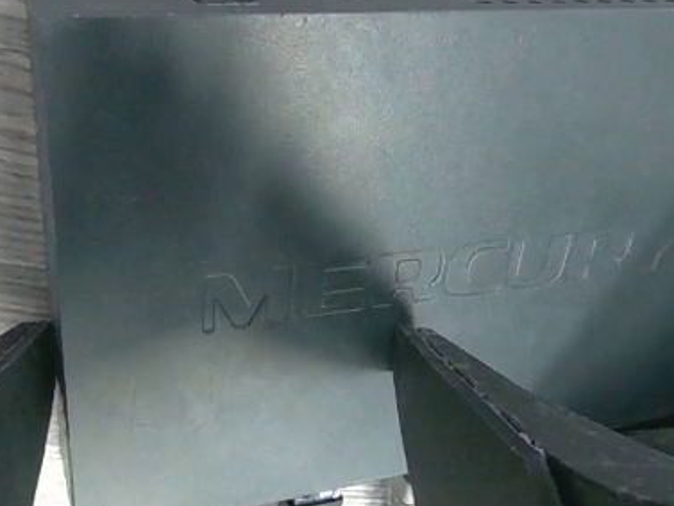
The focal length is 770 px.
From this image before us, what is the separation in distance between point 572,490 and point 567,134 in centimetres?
8.4

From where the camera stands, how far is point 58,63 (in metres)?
0.10

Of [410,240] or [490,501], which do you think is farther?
[410,240]

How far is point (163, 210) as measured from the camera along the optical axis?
0.386 ft

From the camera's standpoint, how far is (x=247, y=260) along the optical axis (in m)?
0.13

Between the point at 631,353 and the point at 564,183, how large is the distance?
55mm

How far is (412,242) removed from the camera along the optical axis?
0.14 metres

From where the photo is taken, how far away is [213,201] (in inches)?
4.74

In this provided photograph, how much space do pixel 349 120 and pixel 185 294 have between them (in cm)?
3.9

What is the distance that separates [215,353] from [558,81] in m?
0.08

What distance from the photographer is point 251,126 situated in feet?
0.39

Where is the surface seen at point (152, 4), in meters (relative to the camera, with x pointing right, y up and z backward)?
(-0.027, 0.037, -0.111)

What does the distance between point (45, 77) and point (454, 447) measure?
0.08m

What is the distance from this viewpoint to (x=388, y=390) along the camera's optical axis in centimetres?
15.8

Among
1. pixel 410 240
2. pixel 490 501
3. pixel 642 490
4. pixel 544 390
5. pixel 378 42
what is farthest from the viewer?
pixel 544 390

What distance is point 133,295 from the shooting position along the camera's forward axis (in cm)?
12.2

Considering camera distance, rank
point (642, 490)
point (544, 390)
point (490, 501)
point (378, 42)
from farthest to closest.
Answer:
point (544, 390)
point (378, 42)
point (490, 501)
point (642, 490)

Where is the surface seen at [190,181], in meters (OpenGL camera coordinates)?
(-0.023, 0.011, -0.117)

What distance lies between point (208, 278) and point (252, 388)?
1.06 inches

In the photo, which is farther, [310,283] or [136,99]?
[310,283]

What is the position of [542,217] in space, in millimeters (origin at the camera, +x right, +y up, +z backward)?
(38, 7, -152)

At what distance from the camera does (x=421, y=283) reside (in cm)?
14.7
